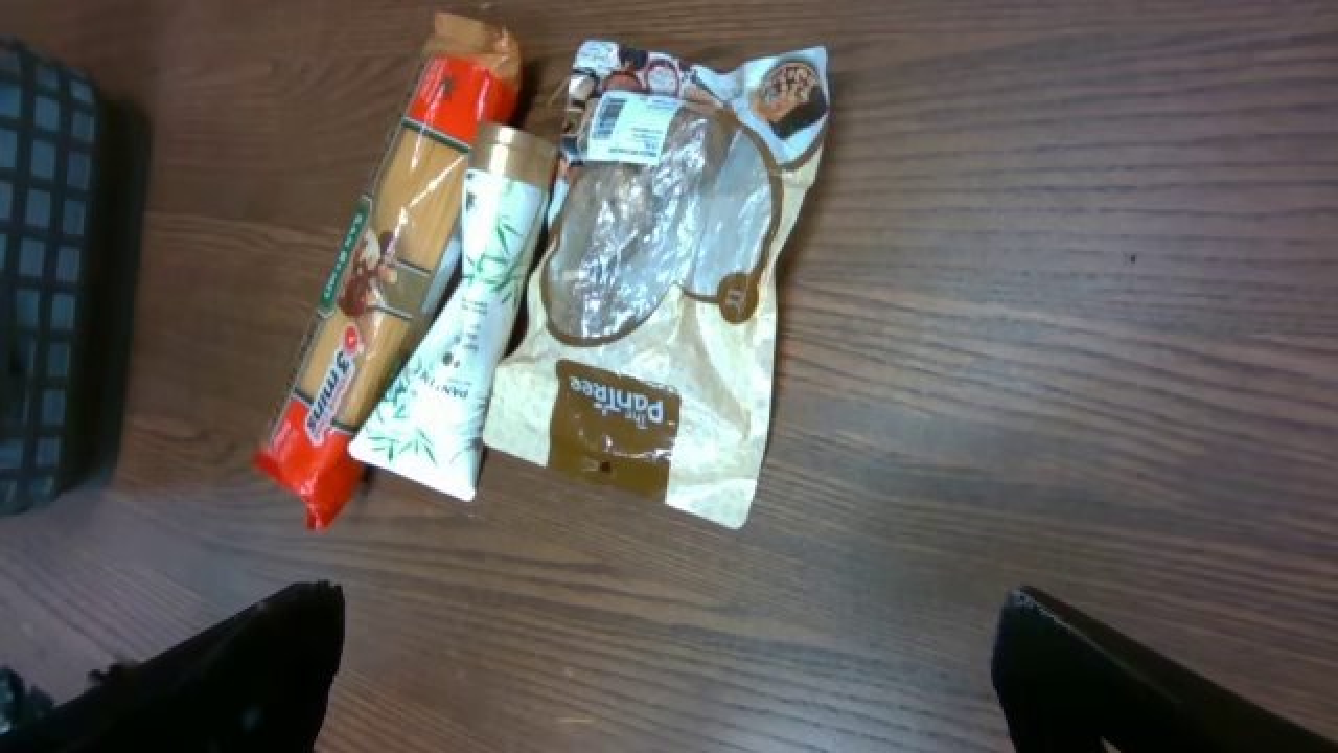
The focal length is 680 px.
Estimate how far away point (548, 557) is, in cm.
38.4
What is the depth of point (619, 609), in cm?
36.4
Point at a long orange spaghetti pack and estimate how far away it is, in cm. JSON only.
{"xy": [398, 260], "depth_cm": 35.9}
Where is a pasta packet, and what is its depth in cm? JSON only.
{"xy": [630, 406], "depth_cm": 34.5}
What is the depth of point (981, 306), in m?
0.300
